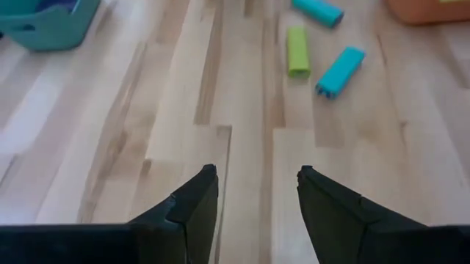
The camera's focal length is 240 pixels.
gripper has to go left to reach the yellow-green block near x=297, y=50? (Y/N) N.
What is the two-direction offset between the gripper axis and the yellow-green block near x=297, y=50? Right by 2.5 inches, up by 2.1 inches.
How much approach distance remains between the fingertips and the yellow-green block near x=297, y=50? About 8.3 inches.
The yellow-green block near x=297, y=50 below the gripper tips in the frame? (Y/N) N.
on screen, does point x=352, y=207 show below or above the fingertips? Below.
